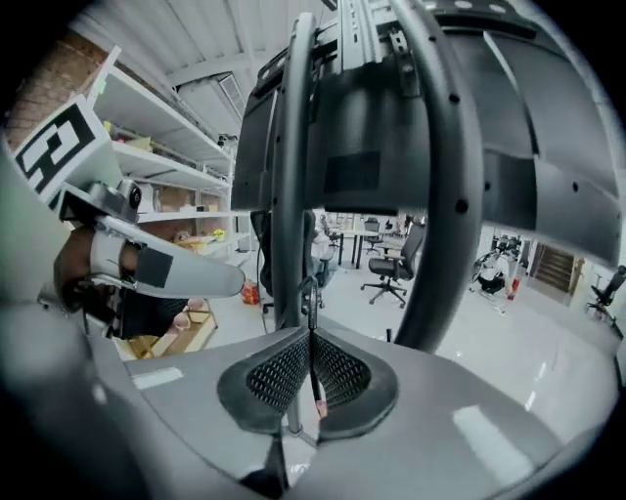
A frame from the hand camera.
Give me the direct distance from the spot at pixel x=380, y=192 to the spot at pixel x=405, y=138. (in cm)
8.9 centimeters
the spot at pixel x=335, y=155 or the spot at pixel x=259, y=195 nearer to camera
the spot at pixel x=335, y=155
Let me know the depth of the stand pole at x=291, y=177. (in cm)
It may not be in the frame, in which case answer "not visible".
19.4 centimeters
